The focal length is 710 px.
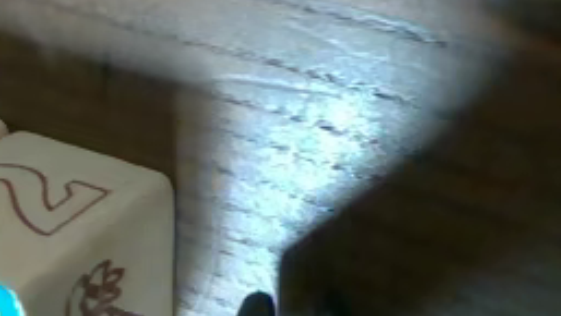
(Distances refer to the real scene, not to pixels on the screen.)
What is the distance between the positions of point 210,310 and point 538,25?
2.47 inches

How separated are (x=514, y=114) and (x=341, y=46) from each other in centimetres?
2.1

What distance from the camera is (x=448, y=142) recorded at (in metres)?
0.08

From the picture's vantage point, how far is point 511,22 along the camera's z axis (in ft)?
0.24

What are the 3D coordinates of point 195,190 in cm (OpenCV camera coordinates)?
(-1.2, 0.4, 10.0)

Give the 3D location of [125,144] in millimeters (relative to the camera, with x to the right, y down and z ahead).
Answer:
(-22, -2, 102)

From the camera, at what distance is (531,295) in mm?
85

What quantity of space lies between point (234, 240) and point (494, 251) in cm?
3.5

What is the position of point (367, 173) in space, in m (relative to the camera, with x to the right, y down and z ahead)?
(0.011, 0.002, 0.087)

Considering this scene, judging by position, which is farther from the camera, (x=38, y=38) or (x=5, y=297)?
(x=38, y=38)

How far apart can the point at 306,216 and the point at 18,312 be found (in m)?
0.04

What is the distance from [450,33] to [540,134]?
0.01 m

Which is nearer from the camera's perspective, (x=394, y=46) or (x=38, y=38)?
(x=394, y=46)

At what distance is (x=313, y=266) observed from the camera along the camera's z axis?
96 millimetres

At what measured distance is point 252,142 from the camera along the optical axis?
9.2cm

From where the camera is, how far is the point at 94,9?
94mm

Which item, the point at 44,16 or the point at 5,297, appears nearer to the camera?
the point at 5,297

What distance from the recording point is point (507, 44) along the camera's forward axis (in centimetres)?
7.4

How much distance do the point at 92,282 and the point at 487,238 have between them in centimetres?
4.7

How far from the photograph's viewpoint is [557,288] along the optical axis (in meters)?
0.08

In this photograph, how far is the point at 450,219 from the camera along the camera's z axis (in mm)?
85
